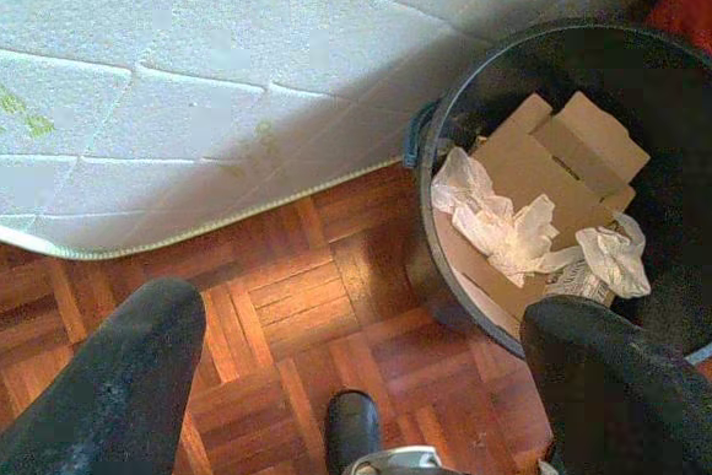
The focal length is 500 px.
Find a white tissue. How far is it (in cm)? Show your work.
Pixel: (614, 254)
Edges: (606, 228), (635, 296)
Size in pixels = sqrt((635 - 606)^2 + (296 - 228)^2) = 74 px
Real size: about 7.3 cm
Distance from the camera = focal length * real size / size in pixels = 500 * 7.3 / 74 = 49.3 cm
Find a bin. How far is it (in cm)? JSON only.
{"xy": [543, 63], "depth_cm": 44.2}
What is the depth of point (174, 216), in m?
0.557
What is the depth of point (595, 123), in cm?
47.2
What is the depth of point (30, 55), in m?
0.255
